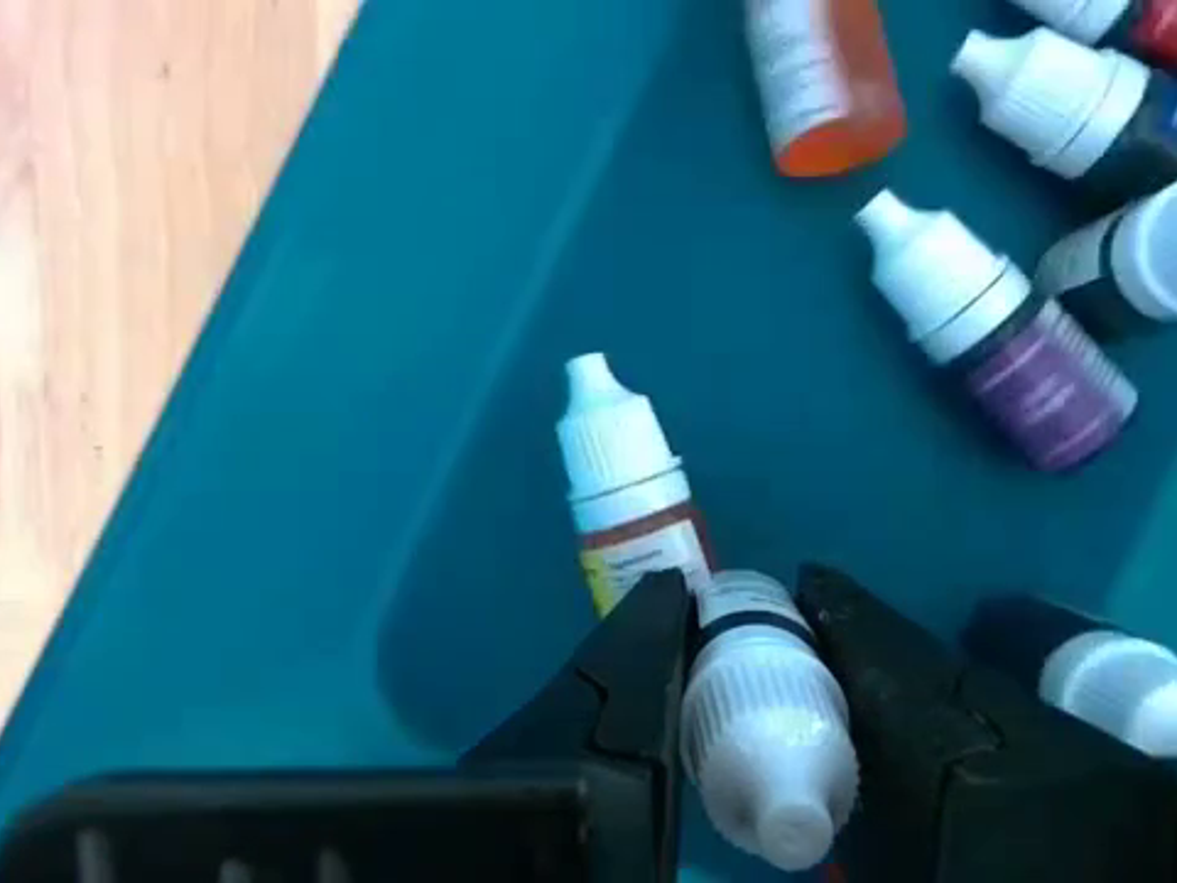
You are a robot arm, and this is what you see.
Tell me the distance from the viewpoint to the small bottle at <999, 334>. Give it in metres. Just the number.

0.122

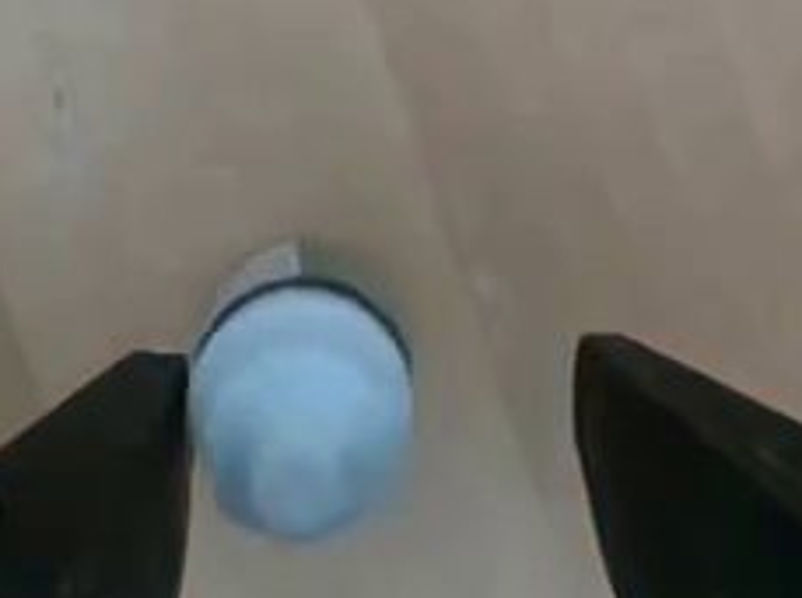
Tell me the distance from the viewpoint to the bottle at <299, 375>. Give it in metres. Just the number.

0.090

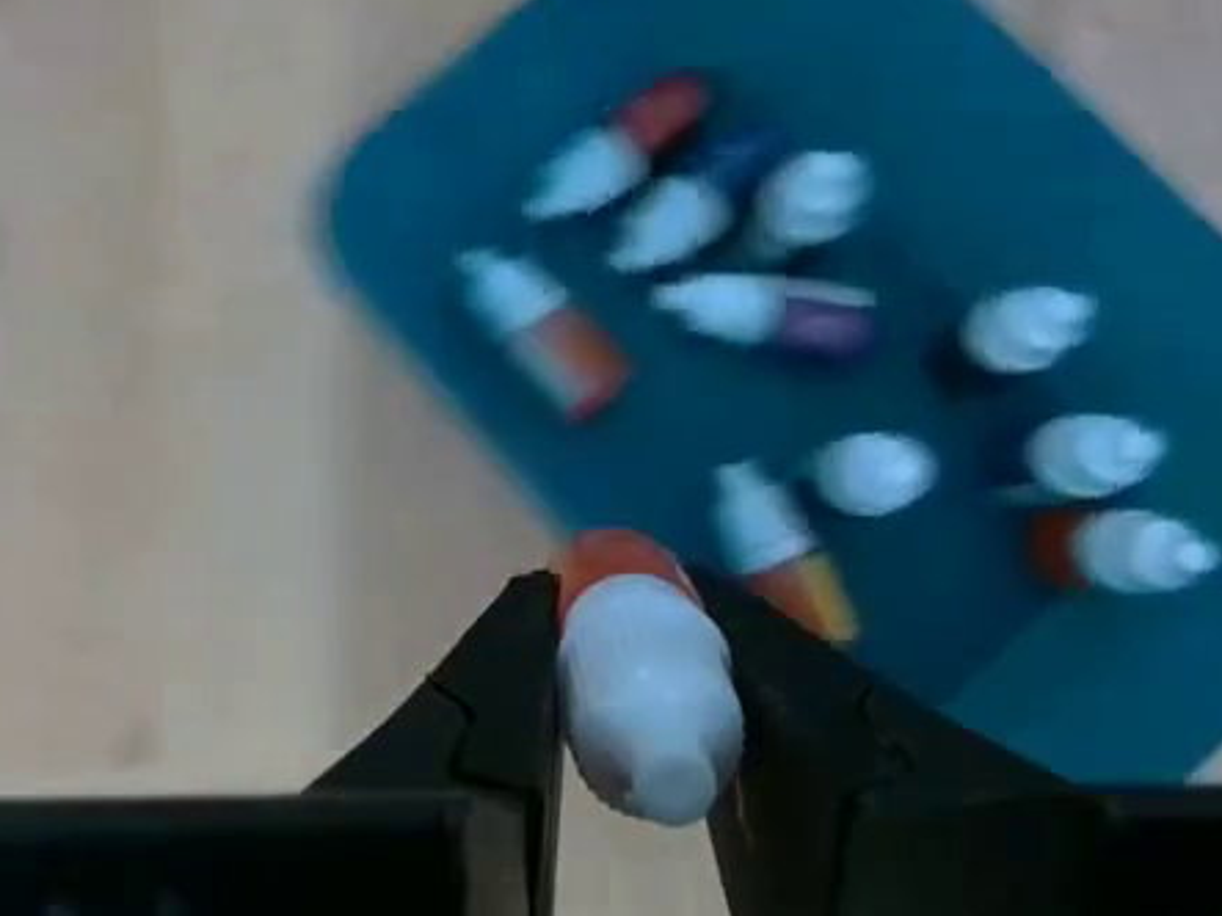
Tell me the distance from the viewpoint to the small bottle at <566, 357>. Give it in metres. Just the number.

0.221

